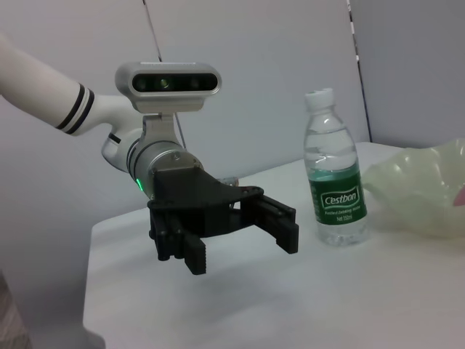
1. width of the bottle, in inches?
2.3
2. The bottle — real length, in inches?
6.9
